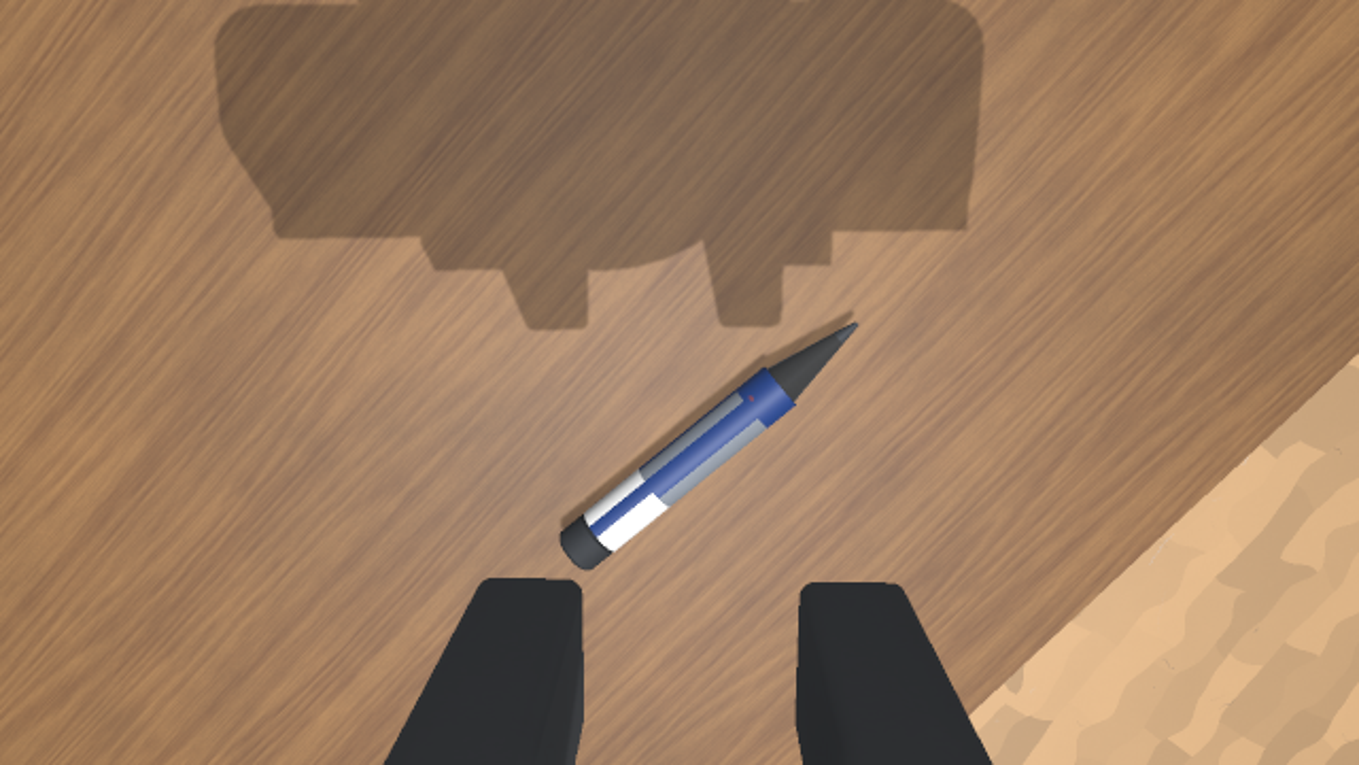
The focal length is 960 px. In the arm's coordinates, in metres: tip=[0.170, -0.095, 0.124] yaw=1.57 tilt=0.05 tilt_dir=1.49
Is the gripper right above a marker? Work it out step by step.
Marker: at (695, 453)
Spot straight below the gripper: (666, 421)
Gap right in the picture ≈ 0.006 m
Gap up in the picture ≈ -0.005 m
Picture right, in the arm's axes = (cos(yaw), sin(yaw)) = (cos(1.57), sin(1.57)) = (0.001, 1.000)
Picture up, in the arm's axes = (-sin(yaw), cos(yaw)) = (-1.000, 0.001)
Move = gap right × picture right + gap up × picture up = 0.006 × (0.001, 1.000) + (-0.005) × (-1.000, 0.001) = (0.005, 0.006) m
Goal = tip + move = (0.170, -0.095) + (0.005, 0.006) = (0.175, -0.089) m
Length of the move = √(0.005² + 0.006²) = 0.008 m
Lined up (within 0.02 m)? 0.008 < 0.02, so yes
